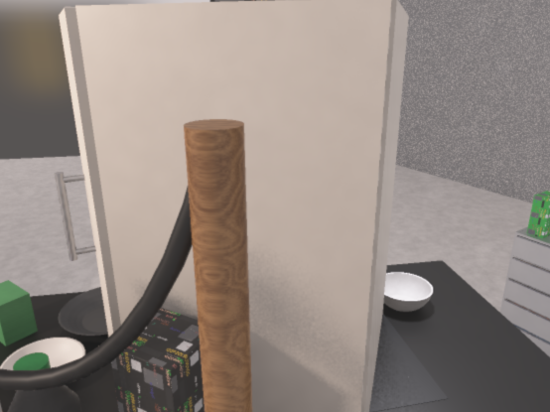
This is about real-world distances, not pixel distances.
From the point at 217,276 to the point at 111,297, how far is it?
343 mm

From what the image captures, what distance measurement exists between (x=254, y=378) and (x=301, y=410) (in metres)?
0.06

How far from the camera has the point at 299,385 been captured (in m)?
0.48

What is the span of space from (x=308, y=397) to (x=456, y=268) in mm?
2250

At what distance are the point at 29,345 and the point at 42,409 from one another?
0.34m

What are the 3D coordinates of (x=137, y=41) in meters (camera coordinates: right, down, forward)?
(-0.122, -0.146, 0.406)

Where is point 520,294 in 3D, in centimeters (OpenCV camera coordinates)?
(96.7, 34.8, 180.5)

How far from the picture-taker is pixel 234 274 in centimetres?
22.8

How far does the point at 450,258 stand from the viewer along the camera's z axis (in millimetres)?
2629

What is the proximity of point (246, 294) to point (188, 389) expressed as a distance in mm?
238

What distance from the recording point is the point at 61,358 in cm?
72.4

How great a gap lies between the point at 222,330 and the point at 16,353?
0.62 m

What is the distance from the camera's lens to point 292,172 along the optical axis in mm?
406

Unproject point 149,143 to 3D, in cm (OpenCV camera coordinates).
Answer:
(-12.0, -6.0, 43.8)

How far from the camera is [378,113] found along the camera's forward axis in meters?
0.37

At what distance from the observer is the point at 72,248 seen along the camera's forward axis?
0.63m

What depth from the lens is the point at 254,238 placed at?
440mm

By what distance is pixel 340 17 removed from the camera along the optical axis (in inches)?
13.85
